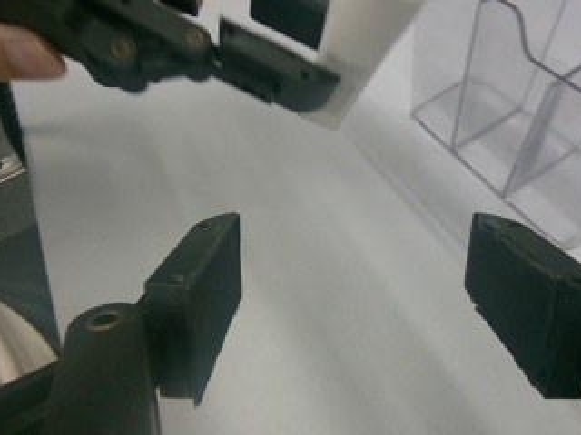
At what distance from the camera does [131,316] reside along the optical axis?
2.77 inches

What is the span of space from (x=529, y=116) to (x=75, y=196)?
279mm

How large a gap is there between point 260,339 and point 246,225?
0.069 m

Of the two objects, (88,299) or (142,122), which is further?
(142,122)

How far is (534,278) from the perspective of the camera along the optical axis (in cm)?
6.1

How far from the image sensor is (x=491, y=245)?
74 millimetres

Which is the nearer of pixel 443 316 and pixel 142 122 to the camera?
pixel 443 316

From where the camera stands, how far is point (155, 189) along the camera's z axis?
0.269m

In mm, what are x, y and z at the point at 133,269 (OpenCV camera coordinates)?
(-92, 31, 240)

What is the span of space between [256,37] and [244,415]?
0.162 meters

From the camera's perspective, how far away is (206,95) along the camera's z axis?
1.011 feet

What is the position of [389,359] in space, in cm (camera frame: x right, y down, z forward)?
(4.7, 6.7, 18.3)

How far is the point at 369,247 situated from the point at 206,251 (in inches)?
5.68

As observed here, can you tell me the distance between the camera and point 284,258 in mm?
222

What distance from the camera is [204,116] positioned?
29.6cm

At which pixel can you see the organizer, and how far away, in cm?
(561,116), 14.5 cm

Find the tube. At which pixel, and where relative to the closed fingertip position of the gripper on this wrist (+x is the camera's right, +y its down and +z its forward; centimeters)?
[367, 49], offset (0.8, -6.0, 1.2)

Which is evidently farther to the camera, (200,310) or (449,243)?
(449,243)

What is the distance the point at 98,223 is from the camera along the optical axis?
26.4 centimetres
